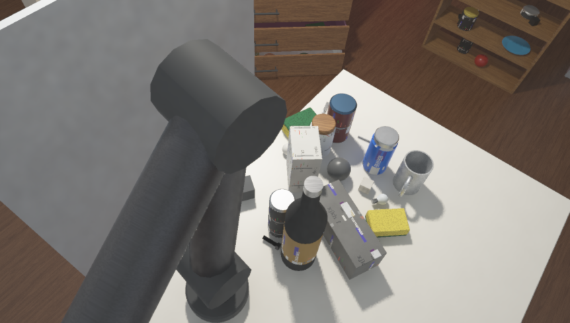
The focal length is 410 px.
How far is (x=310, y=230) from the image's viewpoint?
0.71m

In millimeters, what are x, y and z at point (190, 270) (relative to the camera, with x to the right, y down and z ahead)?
(-155, 178, 679)

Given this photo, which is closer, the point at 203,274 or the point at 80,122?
the point at 203,274

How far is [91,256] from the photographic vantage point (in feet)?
4.41

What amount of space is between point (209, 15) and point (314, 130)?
0.50 meters

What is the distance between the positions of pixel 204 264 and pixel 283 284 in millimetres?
272

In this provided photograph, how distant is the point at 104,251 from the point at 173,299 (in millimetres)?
494

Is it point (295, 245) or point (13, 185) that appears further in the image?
point (13, 185)

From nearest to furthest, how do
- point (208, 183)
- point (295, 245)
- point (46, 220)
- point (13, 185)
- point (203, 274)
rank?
point (208, 183) → point (203, 274) → point (295, 245) → point (13, 185) → point (46, 220)

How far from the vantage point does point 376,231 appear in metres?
0.90

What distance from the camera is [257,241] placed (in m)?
0.90

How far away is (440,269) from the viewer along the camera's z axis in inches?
35.11

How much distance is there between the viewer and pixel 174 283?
2.772 ft

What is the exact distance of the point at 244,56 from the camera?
1.42 meters

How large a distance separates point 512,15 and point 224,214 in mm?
2280

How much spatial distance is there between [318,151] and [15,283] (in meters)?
1.52

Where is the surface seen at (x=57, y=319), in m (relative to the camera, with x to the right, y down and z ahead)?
(-0.893, 0.619, 1.623)

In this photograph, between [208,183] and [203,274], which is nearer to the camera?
[208,183]

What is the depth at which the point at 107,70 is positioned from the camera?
3.176ft

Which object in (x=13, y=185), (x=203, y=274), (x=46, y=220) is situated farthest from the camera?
(x=46, y=220)

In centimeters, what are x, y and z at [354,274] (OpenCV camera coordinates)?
(14.3, 23.3, 85.0)

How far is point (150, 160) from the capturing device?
1.289 ft

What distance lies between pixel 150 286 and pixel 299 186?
599mm
